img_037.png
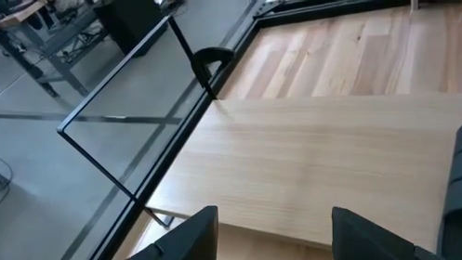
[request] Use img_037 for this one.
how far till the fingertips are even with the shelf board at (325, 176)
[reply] 19.2 cm
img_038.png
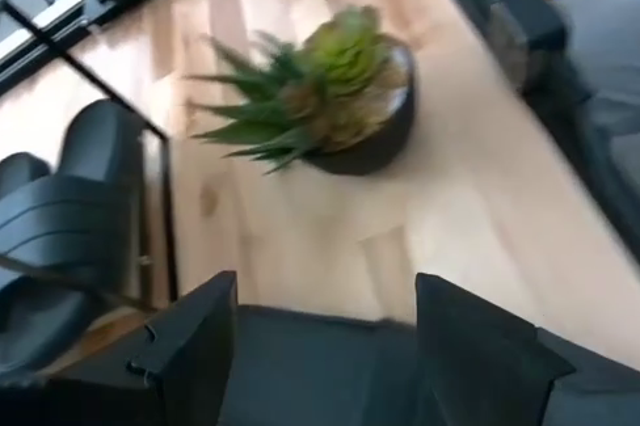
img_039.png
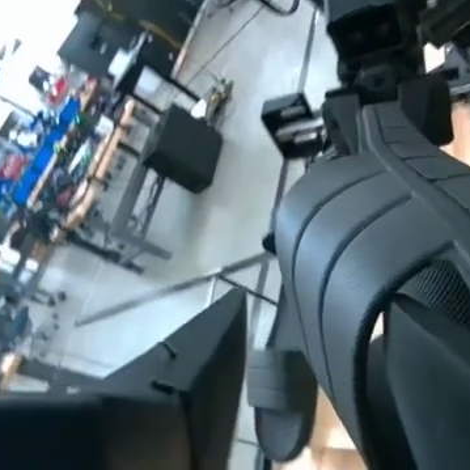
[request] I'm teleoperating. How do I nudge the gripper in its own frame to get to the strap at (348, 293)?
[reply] 0.7 cm to the right / 0.5 cm up / 0.1 cm forward
